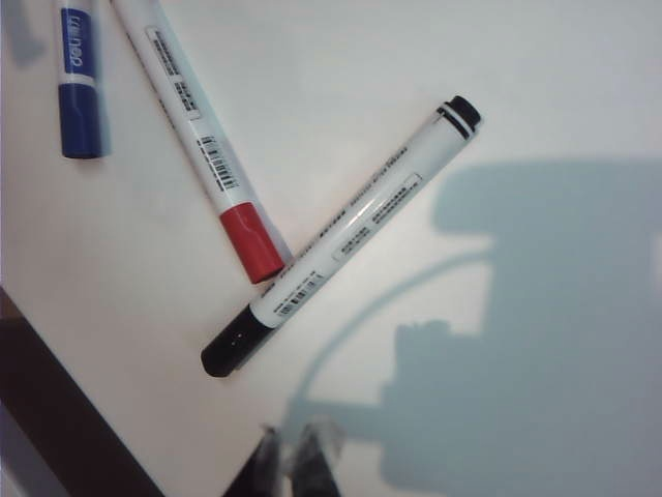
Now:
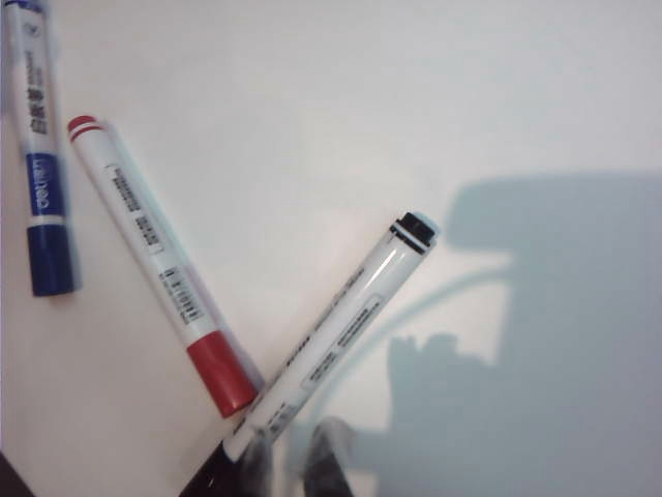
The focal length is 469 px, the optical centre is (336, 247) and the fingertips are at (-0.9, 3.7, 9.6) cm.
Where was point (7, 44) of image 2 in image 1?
out of view
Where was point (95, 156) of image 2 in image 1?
[135, 15]
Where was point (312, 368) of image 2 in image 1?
[345, 240]
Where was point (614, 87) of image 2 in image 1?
out of view
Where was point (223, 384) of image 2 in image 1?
[255, 252]
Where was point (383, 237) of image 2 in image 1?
[428, 120]
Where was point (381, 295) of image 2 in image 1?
[420, 175]
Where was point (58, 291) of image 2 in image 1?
[87, 153]
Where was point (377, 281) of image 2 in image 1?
[418, 161]
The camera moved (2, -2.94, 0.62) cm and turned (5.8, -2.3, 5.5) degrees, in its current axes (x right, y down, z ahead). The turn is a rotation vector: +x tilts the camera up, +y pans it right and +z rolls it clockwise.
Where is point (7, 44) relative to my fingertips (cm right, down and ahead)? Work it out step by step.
Match in image 1: out of view, so can't triangulate
Depth by eye ≈ 22.5 cm
Right of the camera = (x − centre x) × depth / focal length = (7 − 336) × 22.5 / 469 = -15.8 cm
Down from the camera = (y − centre y) × depth / focal length = (44 − 247) × 22.5 / 469 = -9.7 cm
From the fingertips = (right, down, depth) − fingertips = (-15.8, -9.7, 22.5) − (-0.9, 3.7, 9.6) = (-14.9, -13.4, 12.9) cm
Between the fingers? no
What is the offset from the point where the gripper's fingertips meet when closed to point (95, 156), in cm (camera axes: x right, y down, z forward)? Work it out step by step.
Match in image 1: (135, 15)
Lens distortion: small
Corrected for the turn = (135, 15) rotated by (-5.8, 2.3, -5.5) degrees = (147, 93)
Parallax in y = 93 − 156 = -63 px
Pixels from centre = 93 − 247 = -154 px
Depth = (focal length × move down − pixels from centre × move ahead) / parallax = (469 × (-2.94) − (-154) × 0.62) / (-63) = (-1378.86 − (-95.48)) / (-63) = -1283.38 / (-63) = 20.4 cm
Right of the camera = (x − centre x) × depth / focal length = (95 − 336) × 20.4 / 469 = -10.5 cm
Down from the camera = (y − centre y) × depth / focal length = (156 − 247) × 20.4 / 469 = -4.0 cm
From the fingertips = (right, down, depth) − fingertips = (-10.5, -4.0, 20.4) − (-0.9, 3.7, 9.6) = (-9.6, -7.7, 10.8) cm
Between the fingers? no
